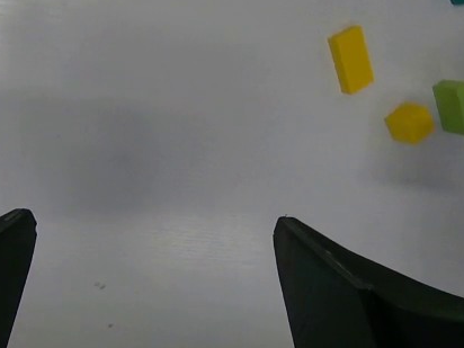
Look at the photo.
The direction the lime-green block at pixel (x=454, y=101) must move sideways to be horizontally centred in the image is left.
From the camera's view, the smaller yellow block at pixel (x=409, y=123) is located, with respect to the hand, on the right.
